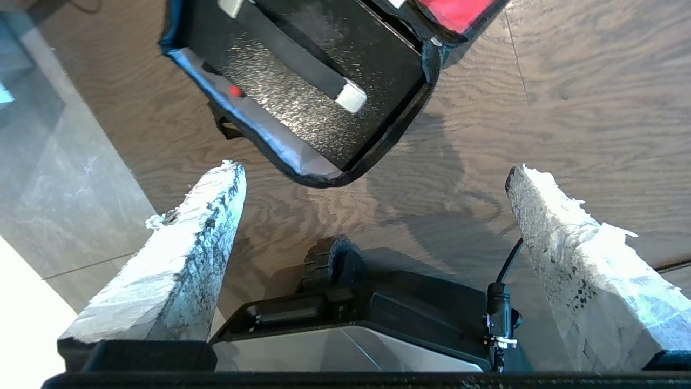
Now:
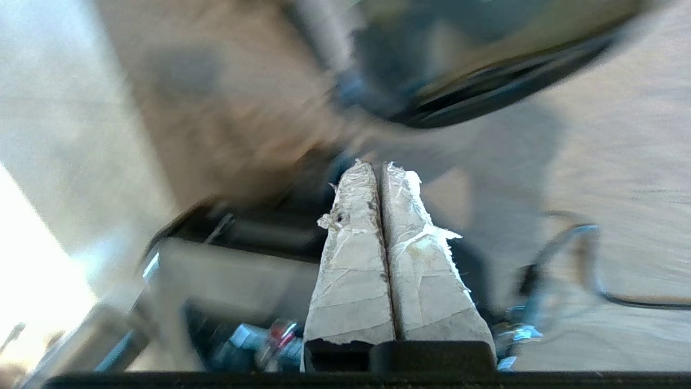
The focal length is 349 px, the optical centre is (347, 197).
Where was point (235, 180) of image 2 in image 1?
[253, 277]
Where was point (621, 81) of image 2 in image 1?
[488, 105]
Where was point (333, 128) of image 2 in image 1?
[310, 209]
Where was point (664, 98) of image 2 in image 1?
[524, 105]
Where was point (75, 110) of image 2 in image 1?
[125, 260]
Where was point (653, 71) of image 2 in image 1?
[504, 91]
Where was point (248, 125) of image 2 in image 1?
[250, 228]
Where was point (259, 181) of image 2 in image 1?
[271, 271]
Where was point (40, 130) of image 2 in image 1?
[102, 286]
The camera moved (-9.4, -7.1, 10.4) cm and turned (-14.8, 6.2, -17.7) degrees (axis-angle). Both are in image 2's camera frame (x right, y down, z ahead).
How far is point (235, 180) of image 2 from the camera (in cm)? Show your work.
Match in image 1: (253, 277)
Lens distortion: small
Corrected for the turn = (253, 277) rotated by (14.8, -6.2, 17.7) degrees = (207, 149)
Parallax in y = 149 - 180 = -31 px
Pixels from centre = 149 - 197 = -48 px
Depth = (focal length * move down - pixels from centre * move ahead) / parallax = (349 * (-7.1) - (-48) * 10.4) / (-31) = (-2477.9 - (-499.2)) / (-31) = -1978.7 / (-31) = 63.8 cm
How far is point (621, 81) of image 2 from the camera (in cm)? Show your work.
Match in image 1: (488, 105)
Lens distortion: small
Corrected for the turn = (488, 105) rotated by (14.8, -6.2, 17.7) degrees = (493, 53)
Parallax in x = 493 - 621 = -128 px
Pixels from centre = 493 - 347 = 146 px
Depth = (focal length * move right - pixels from centre * move ahead) / parallax = (349 * (-9.4) - 146 * 10.4) / (-128) = (-3280.6 - 1518.4) / (-128) = -4799 / (-128) = 37.5 cm
